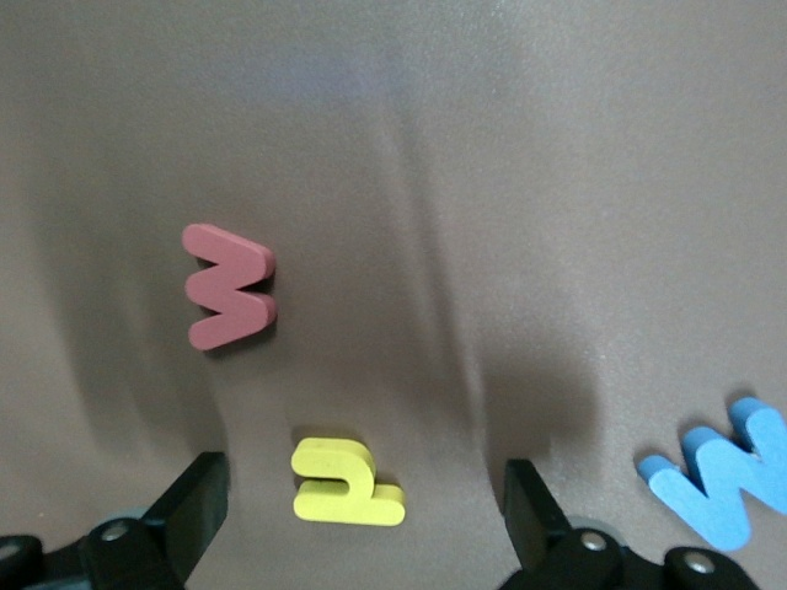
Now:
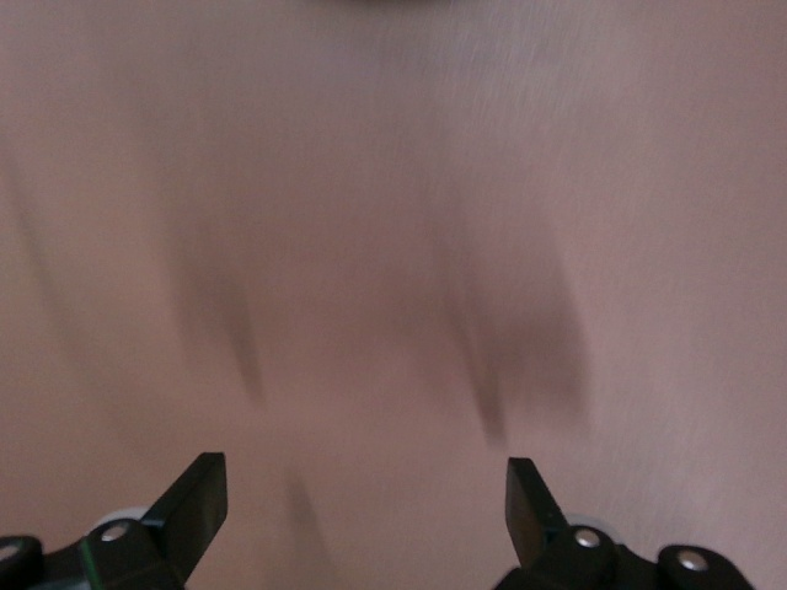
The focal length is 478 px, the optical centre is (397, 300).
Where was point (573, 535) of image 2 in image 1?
on the gripper
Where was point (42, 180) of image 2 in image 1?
out of view
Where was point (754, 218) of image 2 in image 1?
out of view
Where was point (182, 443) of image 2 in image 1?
out of view
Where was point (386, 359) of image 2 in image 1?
out of view
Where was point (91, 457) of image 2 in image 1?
out of view
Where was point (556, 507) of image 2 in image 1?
on the gripper
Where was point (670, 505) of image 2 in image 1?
out of view
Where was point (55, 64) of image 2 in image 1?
out of view
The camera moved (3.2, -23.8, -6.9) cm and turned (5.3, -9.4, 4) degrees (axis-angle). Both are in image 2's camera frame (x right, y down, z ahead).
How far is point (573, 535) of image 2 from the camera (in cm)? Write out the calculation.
In image 1: it moves with the camera, so can't triangulate
Depth by eye ≈ 10.6 cm
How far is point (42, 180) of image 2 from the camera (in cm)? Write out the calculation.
In image 1: out of view, so can't triangulate
Depth by eye ≈ 21.6 cm
